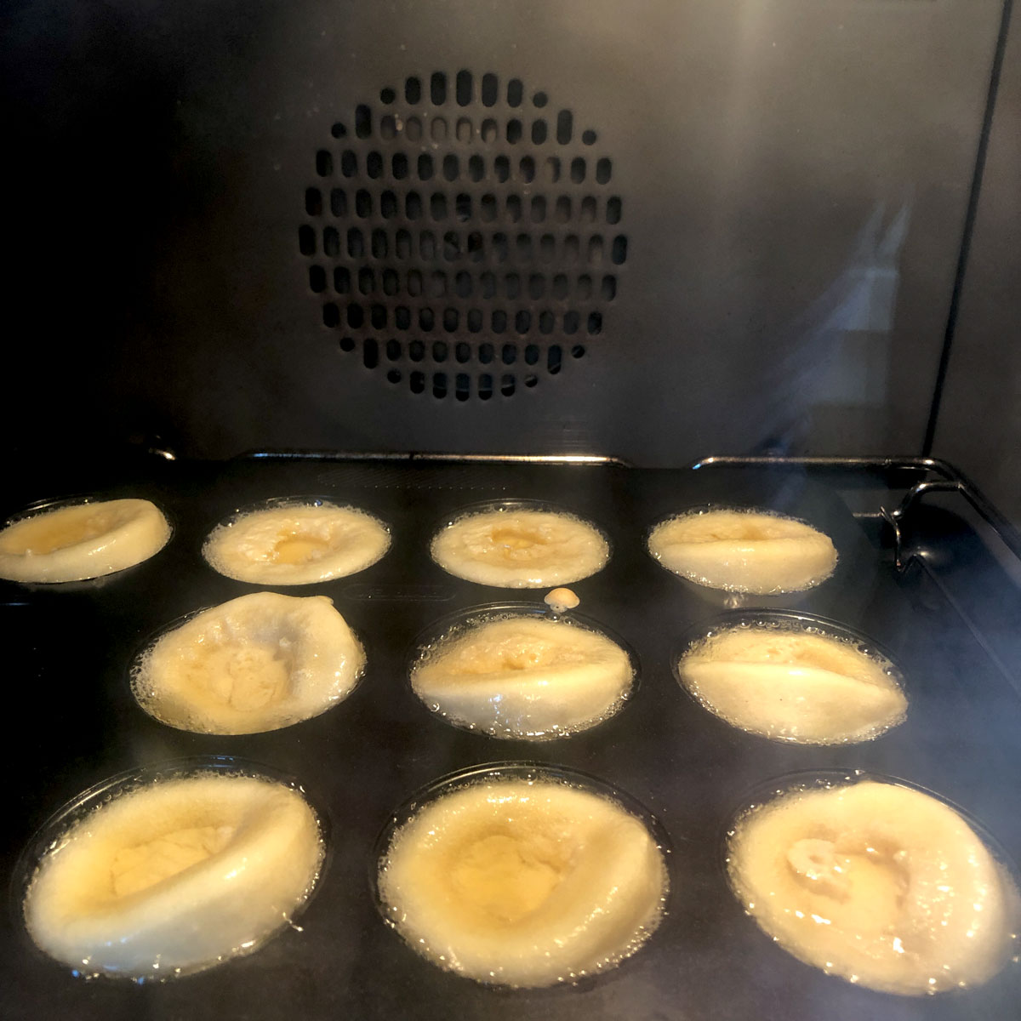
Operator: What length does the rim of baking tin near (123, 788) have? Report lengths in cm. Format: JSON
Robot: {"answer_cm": 7.7}
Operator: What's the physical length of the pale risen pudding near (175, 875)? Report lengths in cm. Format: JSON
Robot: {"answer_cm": 6.8}
